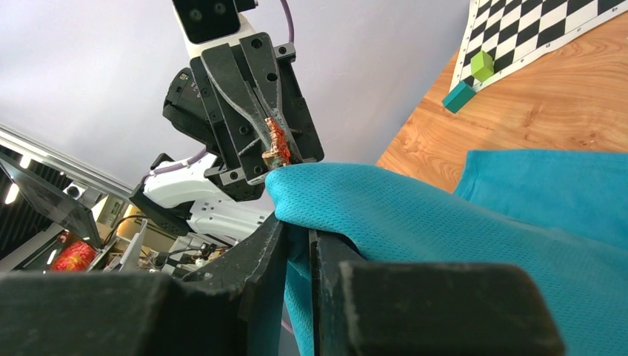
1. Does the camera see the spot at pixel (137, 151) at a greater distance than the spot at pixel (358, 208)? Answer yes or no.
yes
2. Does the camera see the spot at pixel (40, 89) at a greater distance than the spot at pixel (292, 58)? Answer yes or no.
yes
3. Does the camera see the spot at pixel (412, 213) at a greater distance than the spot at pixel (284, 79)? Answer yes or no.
no
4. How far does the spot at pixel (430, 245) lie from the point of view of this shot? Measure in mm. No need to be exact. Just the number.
118
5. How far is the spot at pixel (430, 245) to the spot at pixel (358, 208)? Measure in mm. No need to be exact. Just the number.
31
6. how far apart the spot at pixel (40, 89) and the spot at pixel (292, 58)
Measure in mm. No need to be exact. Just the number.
716
